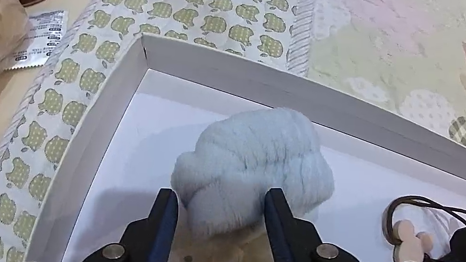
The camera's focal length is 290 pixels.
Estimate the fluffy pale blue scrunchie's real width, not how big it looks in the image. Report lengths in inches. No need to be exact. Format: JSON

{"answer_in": 2}

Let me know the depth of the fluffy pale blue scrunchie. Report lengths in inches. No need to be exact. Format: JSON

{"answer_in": 5}

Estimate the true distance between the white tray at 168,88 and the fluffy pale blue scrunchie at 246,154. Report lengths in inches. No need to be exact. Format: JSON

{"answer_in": 3}

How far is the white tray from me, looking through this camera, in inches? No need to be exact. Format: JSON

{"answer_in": 7}

